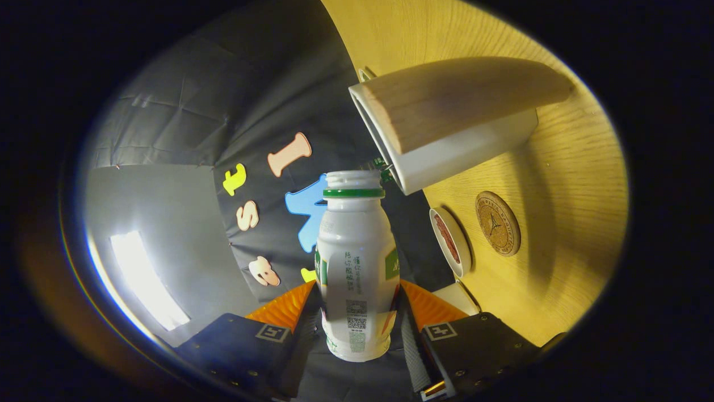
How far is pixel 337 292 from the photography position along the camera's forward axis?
97 mm

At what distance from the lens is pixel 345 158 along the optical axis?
2.638 feet

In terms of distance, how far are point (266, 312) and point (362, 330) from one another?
6.3 cm

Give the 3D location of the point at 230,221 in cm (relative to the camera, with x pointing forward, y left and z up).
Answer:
(101.9, 83.3, -14.2)

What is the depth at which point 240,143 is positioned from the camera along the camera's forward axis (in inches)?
36.92

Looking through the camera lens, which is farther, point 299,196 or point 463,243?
point 299,196

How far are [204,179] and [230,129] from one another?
603mm

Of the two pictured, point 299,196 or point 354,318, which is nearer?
point 354,318

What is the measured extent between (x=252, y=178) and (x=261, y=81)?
64.1 cm

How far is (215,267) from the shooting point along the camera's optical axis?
1115 mm

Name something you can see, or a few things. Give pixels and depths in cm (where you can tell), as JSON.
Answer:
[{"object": "round cork coaster", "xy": [497, 223], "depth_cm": 17.8}, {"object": "wooden table", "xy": [564, 212]}, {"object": "small white bottle", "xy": [356, 263], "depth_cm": 9.4}, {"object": "white cup", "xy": [458, 157]}, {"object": "small white dish", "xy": [450, 242]}]

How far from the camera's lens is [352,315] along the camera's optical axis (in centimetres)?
9.6

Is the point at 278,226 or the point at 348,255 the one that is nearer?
the point at 348,255

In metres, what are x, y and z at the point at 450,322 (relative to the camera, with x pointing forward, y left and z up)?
(0.060, -0.043, -0.064)

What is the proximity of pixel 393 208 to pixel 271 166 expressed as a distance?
26.49 inches

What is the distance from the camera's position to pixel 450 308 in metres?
0.08

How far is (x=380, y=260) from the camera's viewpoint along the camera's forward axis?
0.10 metres

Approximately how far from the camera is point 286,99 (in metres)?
0.80
